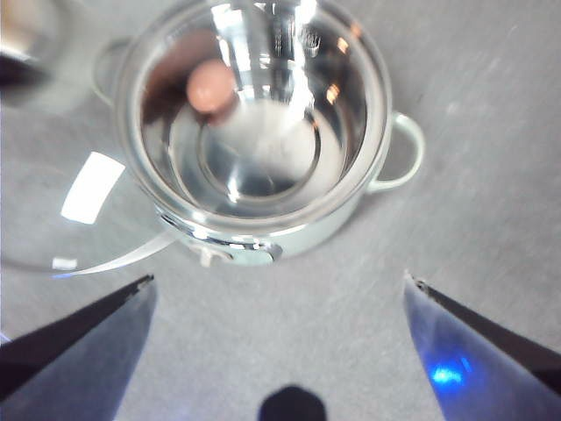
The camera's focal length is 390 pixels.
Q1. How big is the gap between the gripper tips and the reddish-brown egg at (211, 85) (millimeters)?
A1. 313 mm

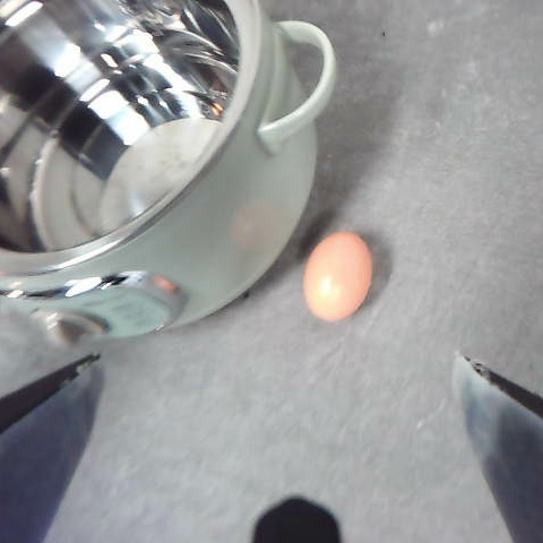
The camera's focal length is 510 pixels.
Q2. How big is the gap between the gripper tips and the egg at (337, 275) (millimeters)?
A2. 185 mm

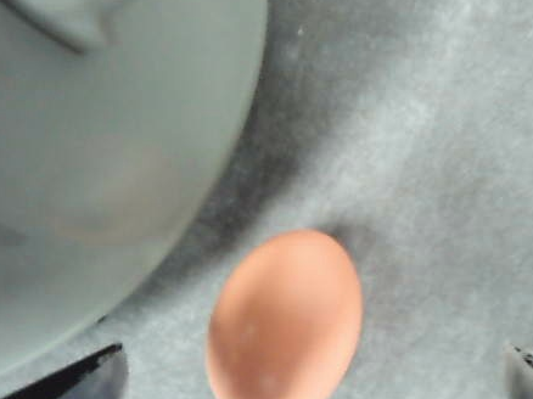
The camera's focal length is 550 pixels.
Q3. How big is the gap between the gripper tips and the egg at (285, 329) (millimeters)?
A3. 19 mm

